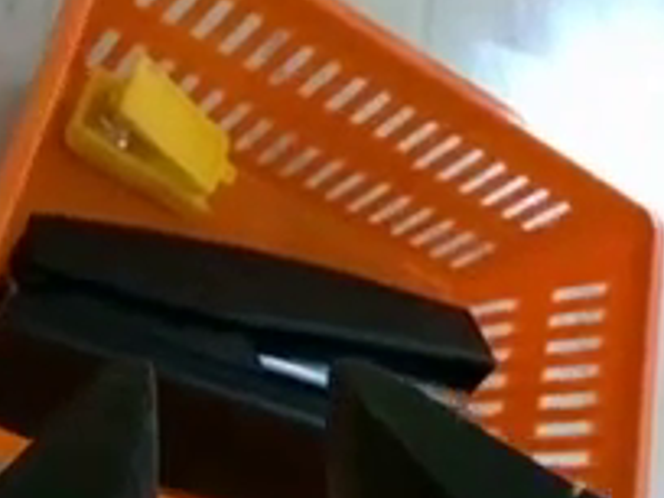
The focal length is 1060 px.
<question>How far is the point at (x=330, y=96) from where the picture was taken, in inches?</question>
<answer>9.4 in</answer>
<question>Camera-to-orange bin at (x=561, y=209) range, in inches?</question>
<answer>10.4 in</answer>
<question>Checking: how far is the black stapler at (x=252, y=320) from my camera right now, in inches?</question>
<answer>8.4 in</answer>
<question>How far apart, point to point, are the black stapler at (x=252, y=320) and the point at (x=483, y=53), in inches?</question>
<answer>6.1 in</answer>
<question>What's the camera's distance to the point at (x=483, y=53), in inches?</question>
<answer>13.1 in</answer>
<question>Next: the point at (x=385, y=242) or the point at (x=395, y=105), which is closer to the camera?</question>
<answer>The point at (x=395, y=105)</answer>
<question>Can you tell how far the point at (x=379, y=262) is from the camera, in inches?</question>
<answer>11.0 in</answer>
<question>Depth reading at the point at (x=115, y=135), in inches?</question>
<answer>8.9 in</answer>
